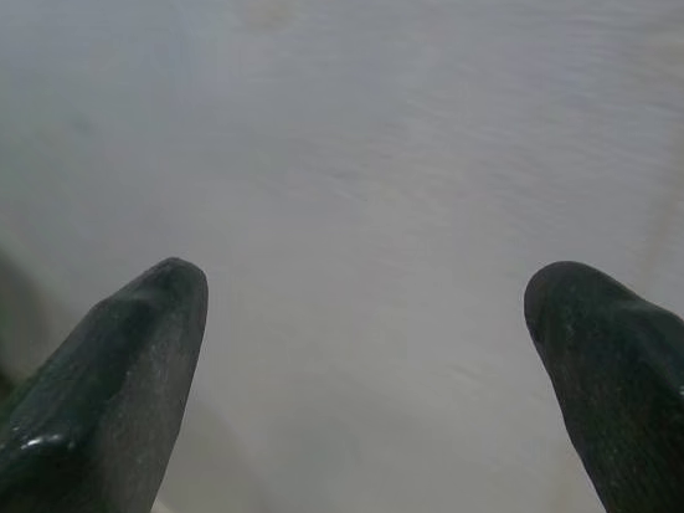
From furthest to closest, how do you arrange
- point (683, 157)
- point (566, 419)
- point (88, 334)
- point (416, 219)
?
point (416, 219) → point (683, 157) → point (566, 419) → point (88, 334)

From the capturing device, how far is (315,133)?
28.8 cm

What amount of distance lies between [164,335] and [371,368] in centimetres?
27.9

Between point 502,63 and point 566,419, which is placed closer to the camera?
point 566,419

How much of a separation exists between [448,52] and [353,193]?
0.094m

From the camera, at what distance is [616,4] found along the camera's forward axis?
188 mm

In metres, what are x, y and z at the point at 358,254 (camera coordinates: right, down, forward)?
(0.010, -0.001, 0.307)

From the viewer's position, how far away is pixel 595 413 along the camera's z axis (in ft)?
0.263

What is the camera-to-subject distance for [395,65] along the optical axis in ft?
0.805

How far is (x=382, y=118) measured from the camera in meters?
0.261

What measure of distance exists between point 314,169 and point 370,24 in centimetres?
8.8

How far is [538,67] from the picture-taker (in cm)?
21.2

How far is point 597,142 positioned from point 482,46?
65 millimetres

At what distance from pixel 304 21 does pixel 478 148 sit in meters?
0.114

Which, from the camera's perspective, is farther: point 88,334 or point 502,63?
point 502,63

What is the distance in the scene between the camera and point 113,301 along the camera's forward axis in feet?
0.247

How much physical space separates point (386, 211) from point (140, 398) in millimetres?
227

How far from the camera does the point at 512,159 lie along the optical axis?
234 millimetres

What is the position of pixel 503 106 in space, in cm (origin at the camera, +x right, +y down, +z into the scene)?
(7.3, -6.8, 22.6)

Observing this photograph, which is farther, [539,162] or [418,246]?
[418,246]

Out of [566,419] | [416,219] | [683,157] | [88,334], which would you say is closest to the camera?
[88,334]

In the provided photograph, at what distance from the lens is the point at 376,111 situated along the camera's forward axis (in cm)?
26.1

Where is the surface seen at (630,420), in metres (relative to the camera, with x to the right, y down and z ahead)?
(0.041, 0.023, 0.071)
